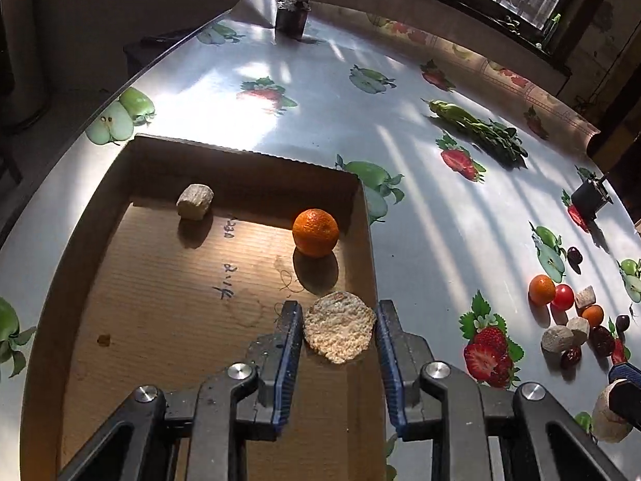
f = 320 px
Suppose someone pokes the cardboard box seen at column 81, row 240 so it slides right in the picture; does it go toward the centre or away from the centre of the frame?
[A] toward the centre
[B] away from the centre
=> [A] toward the centre
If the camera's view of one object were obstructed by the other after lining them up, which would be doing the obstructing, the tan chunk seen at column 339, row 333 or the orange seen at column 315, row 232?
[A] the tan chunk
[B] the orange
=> [A] the tan chunk
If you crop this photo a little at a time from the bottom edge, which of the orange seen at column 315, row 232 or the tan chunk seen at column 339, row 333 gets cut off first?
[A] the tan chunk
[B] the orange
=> [A] the tan chunk
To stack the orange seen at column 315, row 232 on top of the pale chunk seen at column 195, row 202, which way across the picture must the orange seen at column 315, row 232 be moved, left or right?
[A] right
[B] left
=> [B] left
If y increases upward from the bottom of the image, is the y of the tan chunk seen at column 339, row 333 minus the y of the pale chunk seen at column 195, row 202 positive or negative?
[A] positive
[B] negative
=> [B] negative
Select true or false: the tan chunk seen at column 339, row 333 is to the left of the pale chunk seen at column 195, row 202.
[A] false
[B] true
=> [A] false
